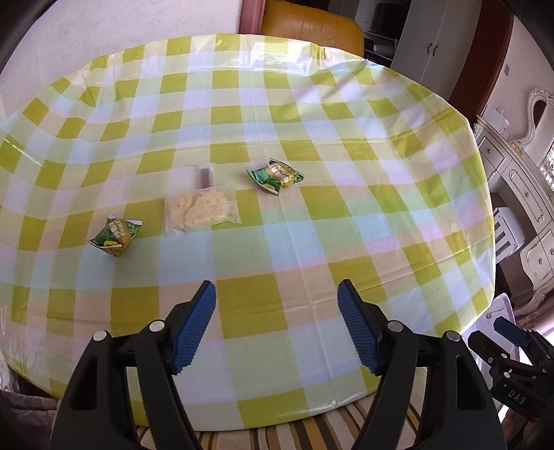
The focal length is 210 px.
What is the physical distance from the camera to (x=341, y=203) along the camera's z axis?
270 mm

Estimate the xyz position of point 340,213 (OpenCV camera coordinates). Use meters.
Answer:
(0.078, -0.020, 0.259)

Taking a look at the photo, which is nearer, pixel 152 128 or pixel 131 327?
pixel 131 327

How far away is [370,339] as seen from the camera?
0.224 feet

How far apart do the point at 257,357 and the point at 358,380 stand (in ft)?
0.31

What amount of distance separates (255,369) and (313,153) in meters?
0.31

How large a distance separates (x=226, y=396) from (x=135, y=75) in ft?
1.86

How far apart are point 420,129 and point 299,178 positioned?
297 millimetres

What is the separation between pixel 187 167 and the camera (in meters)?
0.27

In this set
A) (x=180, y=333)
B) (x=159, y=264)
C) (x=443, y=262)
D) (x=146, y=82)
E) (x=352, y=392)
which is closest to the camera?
(x=180, y=333)

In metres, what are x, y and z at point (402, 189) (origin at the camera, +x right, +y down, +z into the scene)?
(0.208, -0.068, 0.309)

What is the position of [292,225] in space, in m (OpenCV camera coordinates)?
(0.016, -0.005, 0.237)

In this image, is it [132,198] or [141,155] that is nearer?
[132,198]

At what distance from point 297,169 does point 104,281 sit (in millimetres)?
285

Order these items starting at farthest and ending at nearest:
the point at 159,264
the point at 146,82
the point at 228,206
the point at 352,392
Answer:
the point at 146,82
the point at 228,206
the point at 159,264
the point at 352,392

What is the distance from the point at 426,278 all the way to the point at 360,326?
0.21 meters

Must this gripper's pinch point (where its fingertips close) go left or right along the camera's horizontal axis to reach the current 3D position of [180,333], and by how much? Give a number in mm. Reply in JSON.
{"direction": "left", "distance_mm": 37}

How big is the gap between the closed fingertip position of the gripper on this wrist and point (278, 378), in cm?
9.0

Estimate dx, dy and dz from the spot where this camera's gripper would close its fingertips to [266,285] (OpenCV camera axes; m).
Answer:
(-0.010, 0.017, 0.063)

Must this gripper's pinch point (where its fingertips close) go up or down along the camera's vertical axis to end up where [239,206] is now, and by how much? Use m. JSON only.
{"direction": "up", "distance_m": 0.061}

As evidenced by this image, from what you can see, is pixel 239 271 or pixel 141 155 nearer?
pixel 239 271

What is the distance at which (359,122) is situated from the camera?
1.212ft

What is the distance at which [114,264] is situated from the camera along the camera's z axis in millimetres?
175

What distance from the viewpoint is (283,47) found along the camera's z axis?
14.36 inches

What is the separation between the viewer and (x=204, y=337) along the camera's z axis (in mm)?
157

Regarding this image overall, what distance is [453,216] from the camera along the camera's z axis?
28.2cm

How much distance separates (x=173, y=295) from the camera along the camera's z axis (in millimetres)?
173
